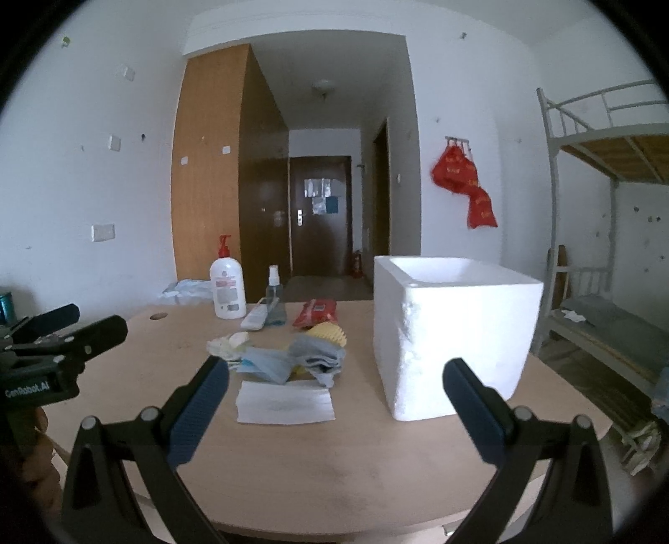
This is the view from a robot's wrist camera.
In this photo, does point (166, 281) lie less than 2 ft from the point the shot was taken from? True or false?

False.

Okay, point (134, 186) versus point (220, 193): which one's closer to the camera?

Point (134, 186).

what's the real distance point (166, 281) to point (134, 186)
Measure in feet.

2.5 ft.

